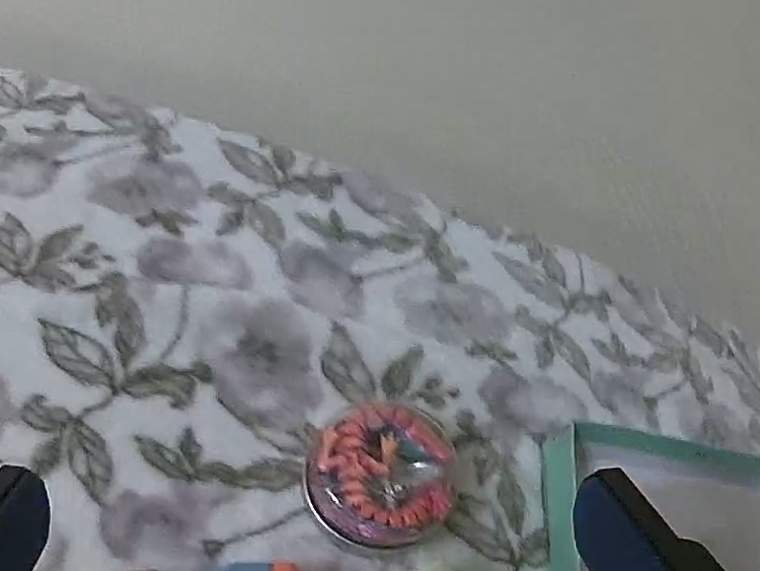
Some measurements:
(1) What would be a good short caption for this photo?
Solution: Small container of orange coils on floral fabric
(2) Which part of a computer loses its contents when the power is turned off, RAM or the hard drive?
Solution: RAM
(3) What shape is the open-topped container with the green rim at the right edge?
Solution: It looks rectangular, with straight sides and a square corner.
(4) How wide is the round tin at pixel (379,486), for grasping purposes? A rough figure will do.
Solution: 69 mm
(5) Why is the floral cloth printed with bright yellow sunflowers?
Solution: It isn't; its flowers are greyish purple.
